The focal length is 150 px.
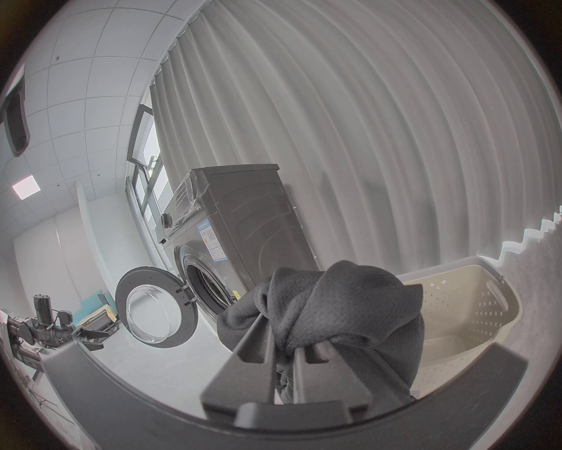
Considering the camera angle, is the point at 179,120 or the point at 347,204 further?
the point at 179,120

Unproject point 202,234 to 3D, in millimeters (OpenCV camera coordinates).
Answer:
(-207, 26, 370)

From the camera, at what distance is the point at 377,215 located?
2.218ft

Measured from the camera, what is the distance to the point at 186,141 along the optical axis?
1.055 metres

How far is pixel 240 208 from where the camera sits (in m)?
0.413

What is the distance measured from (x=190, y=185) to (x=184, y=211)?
81 millimetres

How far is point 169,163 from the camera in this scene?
1.259 meters

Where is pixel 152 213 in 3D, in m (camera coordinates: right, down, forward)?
(-2.550, -0.216, 2.431)

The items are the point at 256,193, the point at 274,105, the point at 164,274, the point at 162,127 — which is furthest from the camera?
the point at 162,127

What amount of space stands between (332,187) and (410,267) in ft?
1.913

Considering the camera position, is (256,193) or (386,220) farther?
(386,220)

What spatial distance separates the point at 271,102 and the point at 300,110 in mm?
215

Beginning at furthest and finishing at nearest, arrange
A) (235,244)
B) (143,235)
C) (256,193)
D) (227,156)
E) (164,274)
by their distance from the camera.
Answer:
(143,235), (227,156), (164,274), (256,193), (235,244)

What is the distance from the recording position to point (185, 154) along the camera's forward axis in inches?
43.03

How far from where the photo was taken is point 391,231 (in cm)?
63.2

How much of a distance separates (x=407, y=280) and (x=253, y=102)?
41.29 inches

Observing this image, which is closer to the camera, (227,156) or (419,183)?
(419,183)

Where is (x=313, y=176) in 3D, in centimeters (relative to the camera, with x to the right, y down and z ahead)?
(16.4, -24.9, 75.6)

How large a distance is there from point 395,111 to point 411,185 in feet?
1.074

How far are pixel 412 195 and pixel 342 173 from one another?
13.62 inches

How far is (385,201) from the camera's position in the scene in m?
0.601

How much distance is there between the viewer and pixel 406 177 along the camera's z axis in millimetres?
544

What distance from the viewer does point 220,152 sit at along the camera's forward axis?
0.915 meters
